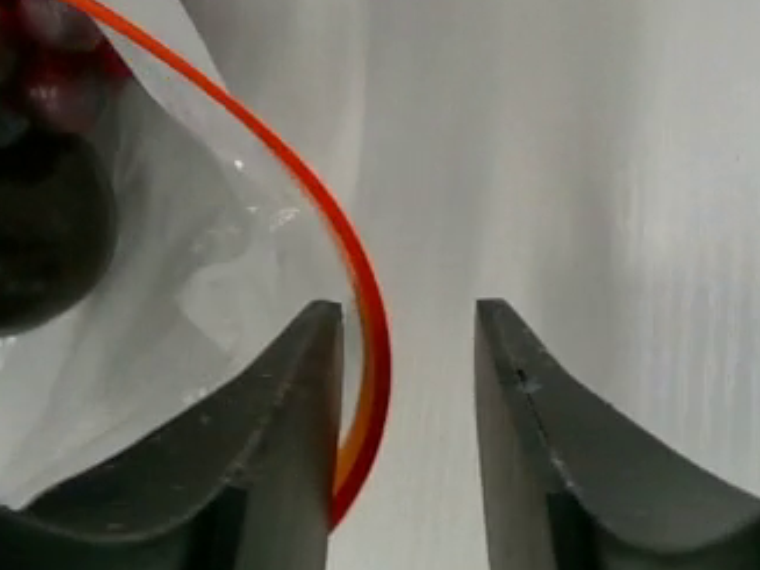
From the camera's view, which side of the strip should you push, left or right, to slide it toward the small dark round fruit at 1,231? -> Right.
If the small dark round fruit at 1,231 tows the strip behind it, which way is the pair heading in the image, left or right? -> Left.
